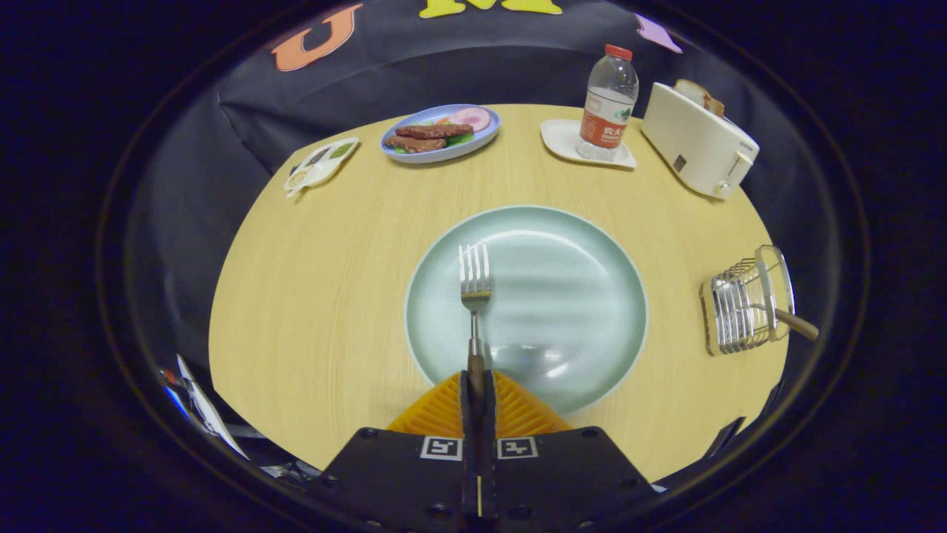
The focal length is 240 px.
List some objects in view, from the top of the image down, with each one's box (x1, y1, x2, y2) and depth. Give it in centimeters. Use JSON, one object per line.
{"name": "blue oval plate", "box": [380, 104, 501, 164], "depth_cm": 28.8}
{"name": "white square plate", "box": [540, 119, 637, 169], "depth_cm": 31.8}
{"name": "light green plate", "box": [405, 206, 647, 415], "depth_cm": 19.3}

